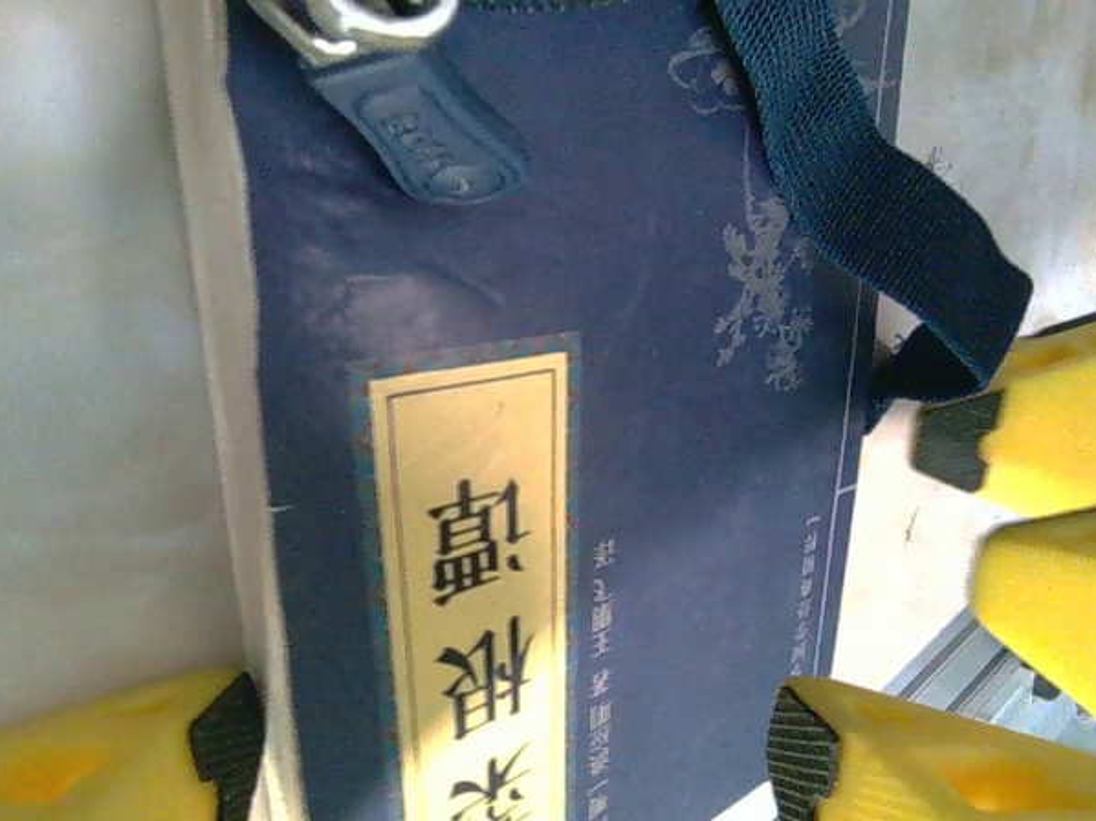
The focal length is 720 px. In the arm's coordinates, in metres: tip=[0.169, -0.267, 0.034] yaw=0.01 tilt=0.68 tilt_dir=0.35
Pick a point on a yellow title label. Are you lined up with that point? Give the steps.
Yellow title label: at (475, 605)
Spot straight below the gripper: (458, 665)
Gap right in the picture ≈ 0.003 m
Gap up in the picture ≈ 0.009 m
Picture right, in the arm's axes = (cos(yaw), sin(yaw)) = (cos(0.01), sin(0.01)) = (1.000, 0.010)
Picture up, in the arm's axes = (-sin(yaw), cos(yaw)) = (-0.010, 1.000)
Move = gap right · picture right + gap up · picture up = 0.003 · (1.000, 0.010) + 0.009 · (-0.010, 1.000) = (0.003, 0.009) m
New position = tip + move = (0.169, -0.267) + (0.003, 0.009) = (0.172, -0.258) m
Length of the move = √(0.003² + 0.009²) = 0.009 m
Lined up (within 0.02 m)? 0.009 < 0.02, so yes
